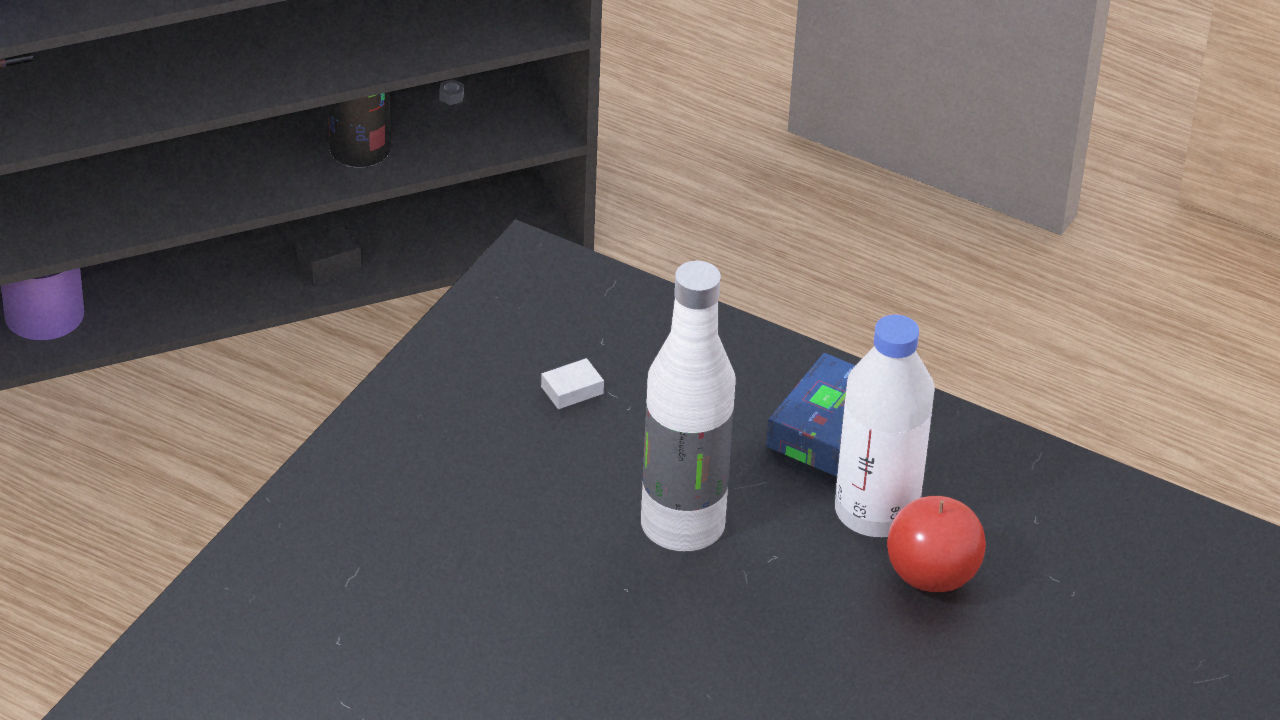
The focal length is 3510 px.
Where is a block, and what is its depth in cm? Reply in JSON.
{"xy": [572, 383], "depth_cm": 256.9}
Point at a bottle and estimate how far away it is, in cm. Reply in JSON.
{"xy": [689, 420], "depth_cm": 238.1}
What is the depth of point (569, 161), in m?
3.904
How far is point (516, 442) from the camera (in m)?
2.542
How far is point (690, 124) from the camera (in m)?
4.115
